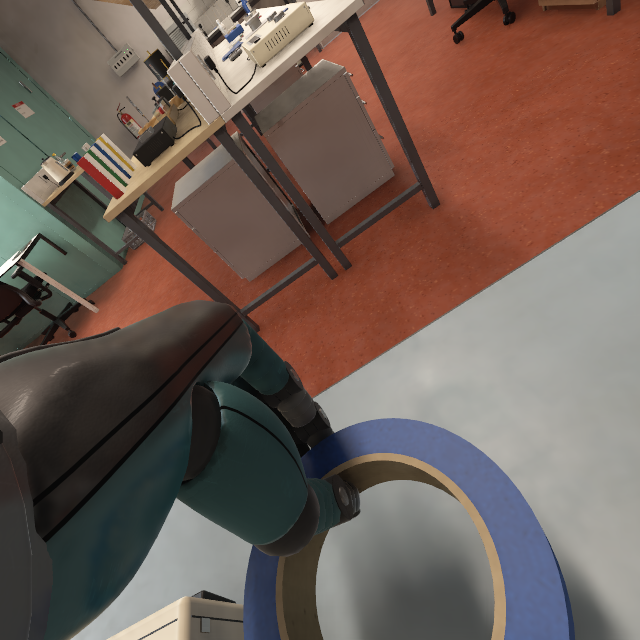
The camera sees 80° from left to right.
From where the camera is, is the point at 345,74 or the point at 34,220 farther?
the point at 34,220

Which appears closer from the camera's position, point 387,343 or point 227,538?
point 227,538

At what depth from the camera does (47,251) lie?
12.314ft

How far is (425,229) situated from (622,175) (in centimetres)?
69.6

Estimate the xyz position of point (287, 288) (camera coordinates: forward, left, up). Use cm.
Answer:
(203.3, 17.5, 16.9)

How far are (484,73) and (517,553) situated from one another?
2755mm

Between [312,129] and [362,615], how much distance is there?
6.524 ft

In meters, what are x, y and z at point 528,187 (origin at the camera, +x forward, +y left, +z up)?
(1.500, -0.828, 0.526)

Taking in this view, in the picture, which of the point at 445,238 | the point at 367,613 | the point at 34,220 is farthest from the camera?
the point at 34,220

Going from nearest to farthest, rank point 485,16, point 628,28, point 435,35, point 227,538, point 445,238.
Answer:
point 227,538, point 445,238, point 628,28, point 485,16, point 435,35

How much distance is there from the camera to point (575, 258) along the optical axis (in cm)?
25.6

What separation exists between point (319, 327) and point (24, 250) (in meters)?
3.073

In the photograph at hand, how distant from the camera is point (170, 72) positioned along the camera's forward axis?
1199 mm

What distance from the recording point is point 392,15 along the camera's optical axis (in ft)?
13.230

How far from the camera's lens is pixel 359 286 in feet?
5.622

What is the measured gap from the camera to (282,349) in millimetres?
1752

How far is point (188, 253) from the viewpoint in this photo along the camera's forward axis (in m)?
3.193

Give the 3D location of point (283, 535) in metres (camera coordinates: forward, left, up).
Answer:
(0.102, 0.010, -0.058)

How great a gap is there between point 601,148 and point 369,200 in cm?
103.7

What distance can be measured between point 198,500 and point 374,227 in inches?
75.90

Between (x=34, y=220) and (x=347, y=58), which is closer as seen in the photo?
(x=34, y=220)

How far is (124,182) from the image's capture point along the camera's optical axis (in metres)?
1.522

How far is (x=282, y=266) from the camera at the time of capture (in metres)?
2.199
